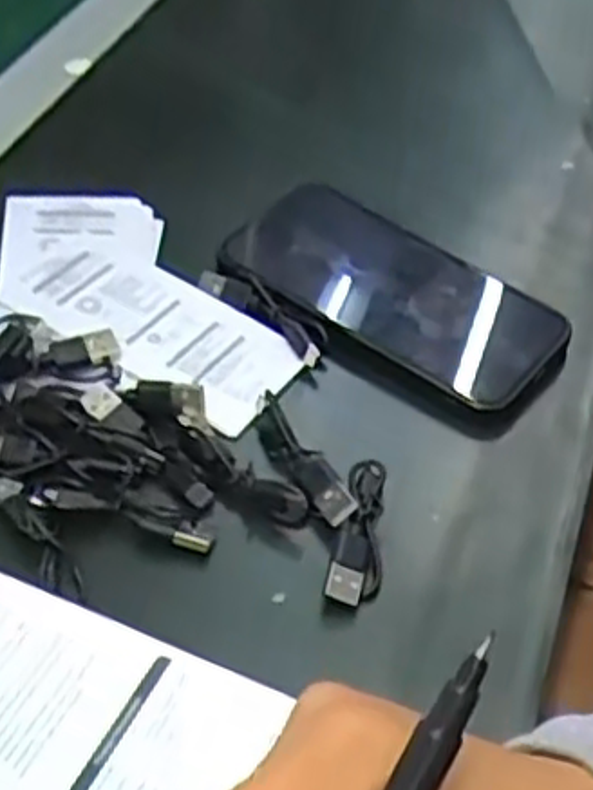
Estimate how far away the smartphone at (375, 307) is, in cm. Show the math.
Opposite edges: (248, 223), (540, 383)
Physical span across the line of sight ~ 14.6 cm
Apparent span = sqrt((540 - 248)**2 + (383 - 223)**2) = 333 px
Focal length ~ 1060 px
Distance from the camera = focal length * physical span / apparent span = 1060 * 14.6 / 333 = 46.5 cm
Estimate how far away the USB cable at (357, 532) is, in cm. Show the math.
Opposite edges: (378, 461), (347, 609)
Physical span across the line of sight ~ 5.5 cm
Apparent span = sqrt((378 - 347)**2 + (609 - 461)**2) = 151 px
Distance from the camera = focal length * physical span / apparent span = 1060 * 5.5 / 151 = 38.6 cm
